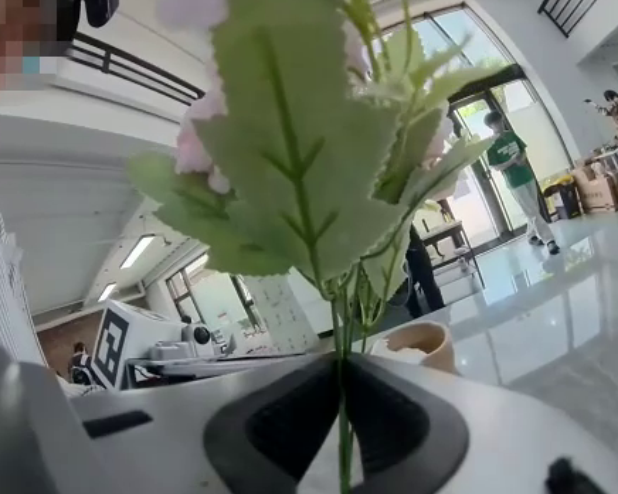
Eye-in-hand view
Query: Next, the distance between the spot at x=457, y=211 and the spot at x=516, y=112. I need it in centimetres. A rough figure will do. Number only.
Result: 225
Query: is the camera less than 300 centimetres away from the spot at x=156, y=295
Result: no
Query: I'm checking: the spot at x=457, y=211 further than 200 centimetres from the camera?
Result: yes
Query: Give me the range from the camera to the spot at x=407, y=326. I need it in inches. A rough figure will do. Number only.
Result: 17
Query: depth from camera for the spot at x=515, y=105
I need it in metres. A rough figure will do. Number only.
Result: 2.32
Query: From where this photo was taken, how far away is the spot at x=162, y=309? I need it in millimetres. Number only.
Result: 5506
